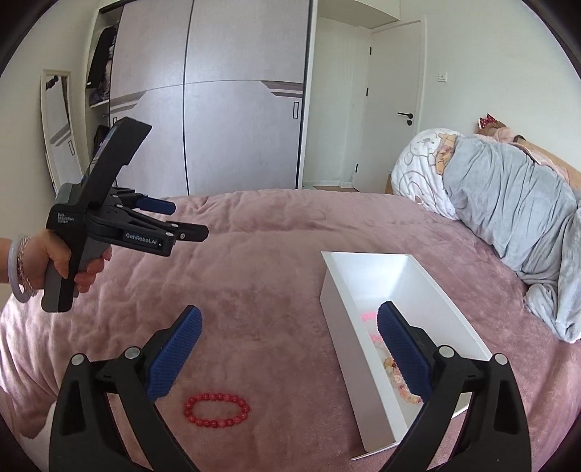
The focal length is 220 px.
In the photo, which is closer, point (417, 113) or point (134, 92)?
point (134, 92)

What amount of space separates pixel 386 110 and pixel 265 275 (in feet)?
7.268

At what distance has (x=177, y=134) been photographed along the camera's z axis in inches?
54.56

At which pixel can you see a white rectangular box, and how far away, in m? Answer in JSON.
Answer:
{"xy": [338, 320], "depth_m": 0.287}

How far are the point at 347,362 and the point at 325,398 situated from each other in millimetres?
55

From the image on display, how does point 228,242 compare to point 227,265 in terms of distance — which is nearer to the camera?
point 227,265

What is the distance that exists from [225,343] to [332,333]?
159mm

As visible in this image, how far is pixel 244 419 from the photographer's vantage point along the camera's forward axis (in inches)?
7.73

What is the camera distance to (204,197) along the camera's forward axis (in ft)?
2.060

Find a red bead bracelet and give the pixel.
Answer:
(217,410)

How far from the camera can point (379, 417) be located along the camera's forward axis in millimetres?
140

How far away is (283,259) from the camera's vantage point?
17.85 inches

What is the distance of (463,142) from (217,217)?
3.189ft

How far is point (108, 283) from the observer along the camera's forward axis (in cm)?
32.7

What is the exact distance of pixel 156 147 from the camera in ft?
4.532

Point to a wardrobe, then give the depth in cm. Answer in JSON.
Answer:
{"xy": [218, 109], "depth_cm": 137.2}

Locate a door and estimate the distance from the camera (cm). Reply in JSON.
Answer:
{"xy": [396, 102], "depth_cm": 164.5}

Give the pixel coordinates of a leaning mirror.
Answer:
[60, 127]

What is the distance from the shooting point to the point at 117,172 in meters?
0.137

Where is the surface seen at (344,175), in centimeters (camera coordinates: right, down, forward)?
(67.7, -81.3, 262.6)

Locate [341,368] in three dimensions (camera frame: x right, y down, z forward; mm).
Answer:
(69, 172, 263)
